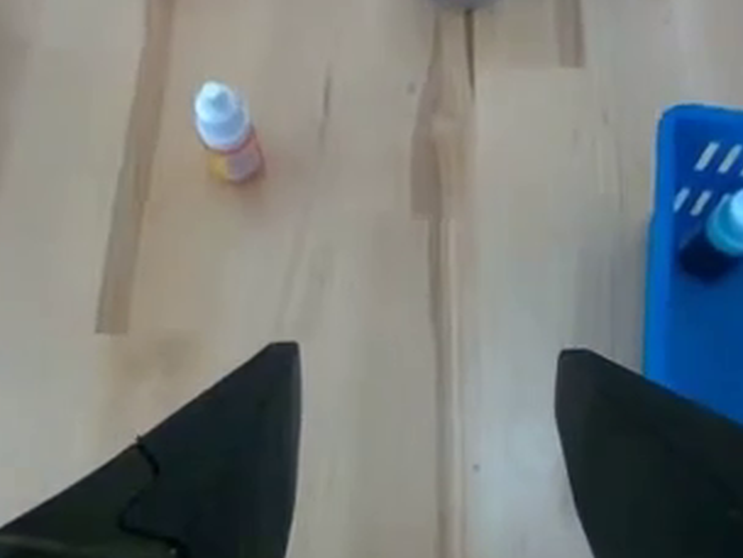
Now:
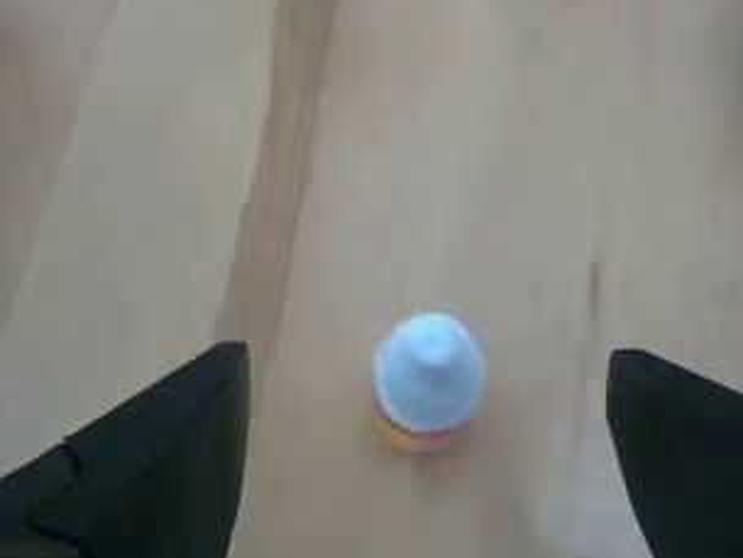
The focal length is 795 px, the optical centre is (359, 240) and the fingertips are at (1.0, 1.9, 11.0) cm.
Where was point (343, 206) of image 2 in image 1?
[190, 70]
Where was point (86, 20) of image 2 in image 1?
out of view
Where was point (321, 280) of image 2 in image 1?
[180, 107]
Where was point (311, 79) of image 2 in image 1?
[168, 5]
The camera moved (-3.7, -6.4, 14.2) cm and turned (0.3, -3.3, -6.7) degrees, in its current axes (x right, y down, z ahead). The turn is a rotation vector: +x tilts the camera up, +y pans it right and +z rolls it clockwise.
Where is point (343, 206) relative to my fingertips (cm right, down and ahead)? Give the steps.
Match in image 1: (190, 70)
Lens distortion: small
With the camera's turn undone = (190, 70) rotated by (-0.3, 3.3, 6.7) degrees = (258, 60)
Shift in y = 60 − 206 = -146 px
Pixels from centre = 60 − 240 = -180 px
Depth = (focal length × move down − pixels from centre × move ahead) / shift = (795 × (-6.4) − (-180) × 14.2) / (-146) = (-5088 − (-2556)) / (-146) = -2532 / (-146) = 17.3 cm
Right of the camera = (x − centre x) × depth / focal length = (343 − 359) × 17.3 / 795 = -0.3 cm
Down from the camera = (y − centre y) × depth / focal length = (206 − 240) × 17.3 / 795 = -0.7 cm
From the fingertips = (right, down, depth) − fingertips = (-0.3, -0.7, 17.3) − (1.0, 1.9, 11.0) = (-1.3, -2.6, 6.3) cm
Between the fingers? no
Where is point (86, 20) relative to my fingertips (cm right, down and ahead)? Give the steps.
Match in image 1: out of view, so can't triangulate
Estimated depth ≈ 19.3 cm
Right of the camera = (x − centre x) × depth / focal length = (86 − 359) × 19.3 / 795 = -6.6 cm
Down from the camera = (y − centre y) × depth / focal length = (20 − 240) × 19.3 / 795 = -5.3 cm
From the fingertips = (right, down, depth) − fingertips = (-6.6, -5.3, 19.3) − (1.0, 1.9, 11.0) = (-7.6, -7.2, 8.3) cm
Between the fingers? no
